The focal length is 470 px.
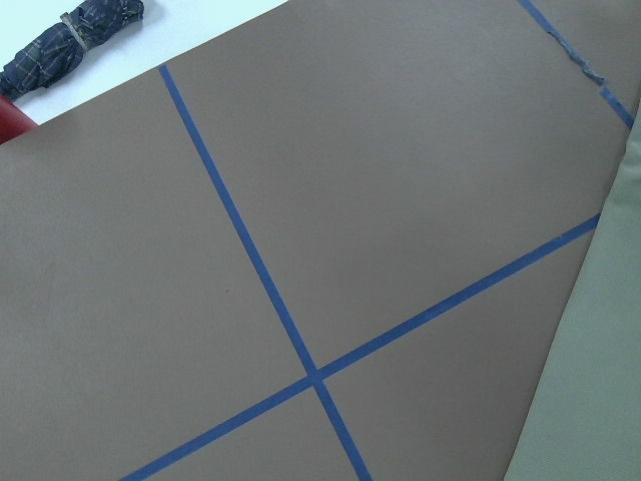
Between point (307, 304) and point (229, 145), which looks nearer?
point (307, 304)

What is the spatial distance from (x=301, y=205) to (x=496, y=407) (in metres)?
0.260

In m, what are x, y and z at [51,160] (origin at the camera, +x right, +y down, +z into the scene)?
(-0.303, -0.093, 0.523)

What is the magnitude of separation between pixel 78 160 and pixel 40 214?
7.2 cm

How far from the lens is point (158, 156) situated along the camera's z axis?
1.681ft

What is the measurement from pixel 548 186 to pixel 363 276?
8.03 inches

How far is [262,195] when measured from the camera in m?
0.486

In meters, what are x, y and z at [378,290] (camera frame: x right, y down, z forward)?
(0.055, 0.045, 0.445)

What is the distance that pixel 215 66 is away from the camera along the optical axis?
21.33 inches

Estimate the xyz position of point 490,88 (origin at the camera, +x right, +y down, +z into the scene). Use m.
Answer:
(0.181, -0.166, 0.499)

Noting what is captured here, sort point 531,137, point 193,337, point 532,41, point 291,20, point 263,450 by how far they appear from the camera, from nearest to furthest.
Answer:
point 263,450 < point 193,337 < point 531,137 < point 532,41 < point 291,20

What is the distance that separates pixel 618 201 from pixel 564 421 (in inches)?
8.40

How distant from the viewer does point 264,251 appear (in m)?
0.468

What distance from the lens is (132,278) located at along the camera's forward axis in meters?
0.472

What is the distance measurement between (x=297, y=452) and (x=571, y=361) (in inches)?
9.96

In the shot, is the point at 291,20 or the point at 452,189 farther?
the point at 291,20

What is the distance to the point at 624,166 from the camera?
0.455m

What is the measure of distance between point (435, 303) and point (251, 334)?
0.575ft

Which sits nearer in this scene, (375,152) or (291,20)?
(375,152)

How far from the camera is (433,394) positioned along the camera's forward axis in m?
0.412

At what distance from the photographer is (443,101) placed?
50.0cm

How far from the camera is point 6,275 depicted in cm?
48.6

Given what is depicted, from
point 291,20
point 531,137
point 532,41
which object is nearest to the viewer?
point 531,137
